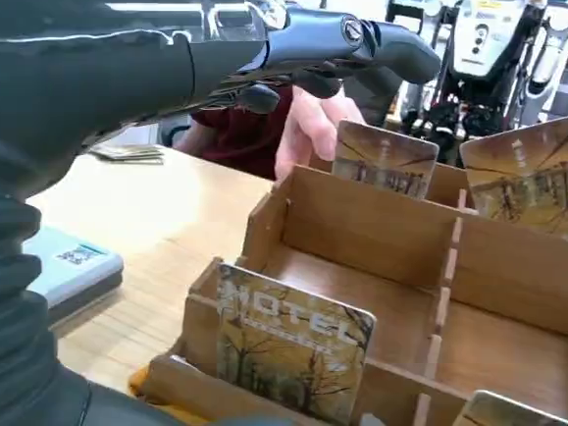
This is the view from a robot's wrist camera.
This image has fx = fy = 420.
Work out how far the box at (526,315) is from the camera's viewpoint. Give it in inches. 9.6 in
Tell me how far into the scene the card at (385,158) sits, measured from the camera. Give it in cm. 23.7 cm
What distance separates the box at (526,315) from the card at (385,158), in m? 0.123 m
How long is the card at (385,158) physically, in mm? 55 mm
